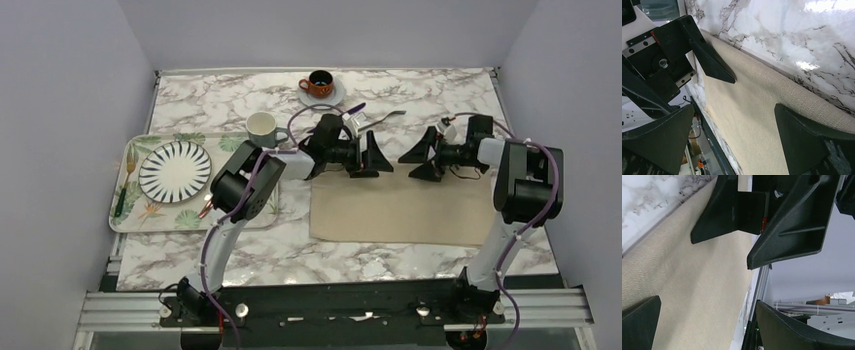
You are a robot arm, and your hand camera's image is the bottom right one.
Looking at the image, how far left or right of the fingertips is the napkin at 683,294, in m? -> 0.029 m to the left
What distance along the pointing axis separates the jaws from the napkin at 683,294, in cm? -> approximately 3.4 cm
